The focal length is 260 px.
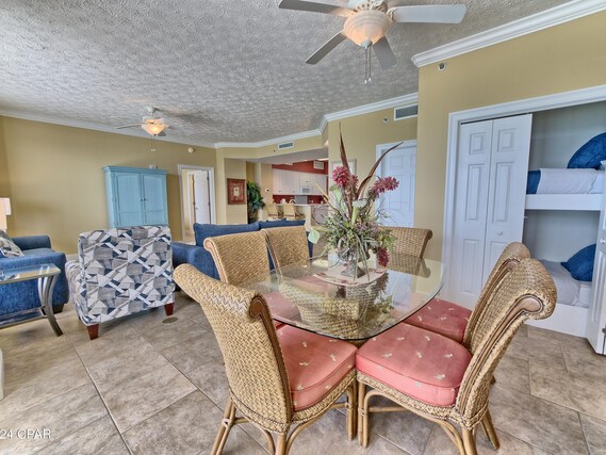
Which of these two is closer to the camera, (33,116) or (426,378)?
(426,378)

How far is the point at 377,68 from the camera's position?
9.75ft

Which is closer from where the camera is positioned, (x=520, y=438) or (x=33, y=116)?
(x=520, y=438)

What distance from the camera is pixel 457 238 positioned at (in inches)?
105

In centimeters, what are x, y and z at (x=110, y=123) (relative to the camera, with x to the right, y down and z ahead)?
(-381, -207, 535)

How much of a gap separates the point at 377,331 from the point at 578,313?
7.74 ft

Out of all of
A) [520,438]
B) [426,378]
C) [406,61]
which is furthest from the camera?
[406,61]

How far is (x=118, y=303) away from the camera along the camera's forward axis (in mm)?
2484

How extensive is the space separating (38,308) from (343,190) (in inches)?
126

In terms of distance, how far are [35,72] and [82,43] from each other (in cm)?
123

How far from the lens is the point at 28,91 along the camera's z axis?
3795 mm

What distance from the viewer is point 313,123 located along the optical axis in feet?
17.2

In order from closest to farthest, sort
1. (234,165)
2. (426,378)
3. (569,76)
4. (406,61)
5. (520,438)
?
(426,378) → (520,438) → (569,76) → (406,61) → (234,165)

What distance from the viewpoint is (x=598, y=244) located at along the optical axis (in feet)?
6.79

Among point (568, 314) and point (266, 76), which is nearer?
point (568, 314)

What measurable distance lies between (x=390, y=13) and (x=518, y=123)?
1560mm

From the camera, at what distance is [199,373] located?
74.6 inches

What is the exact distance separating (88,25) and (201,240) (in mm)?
2194

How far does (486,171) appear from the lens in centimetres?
244

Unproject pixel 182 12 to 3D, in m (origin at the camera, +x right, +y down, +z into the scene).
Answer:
(-0.96, -1.73, 2.13)

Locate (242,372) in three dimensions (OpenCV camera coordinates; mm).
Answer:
(-232, 564, 1021)

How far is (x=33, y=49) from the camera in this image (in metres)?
2.73

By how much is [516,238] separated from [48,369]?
3.98 m
